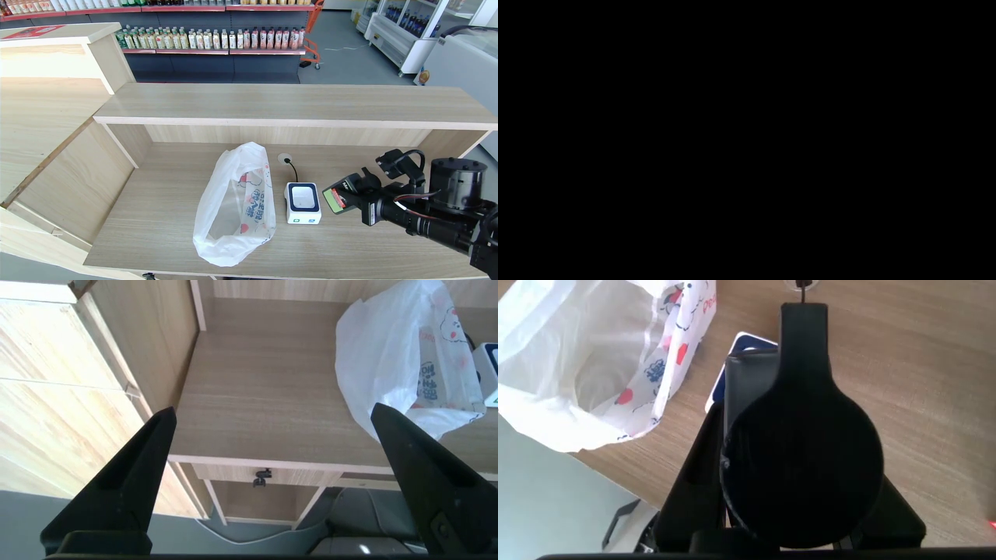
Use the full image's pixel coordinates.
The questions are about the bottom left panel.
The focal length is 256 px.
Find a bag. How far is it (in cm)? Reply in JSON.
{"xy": [404, 350], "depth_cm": 37.3}
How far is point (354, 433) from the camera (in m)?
0.46
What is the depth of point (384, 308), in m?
0.45
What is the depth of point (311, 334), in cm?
61.1
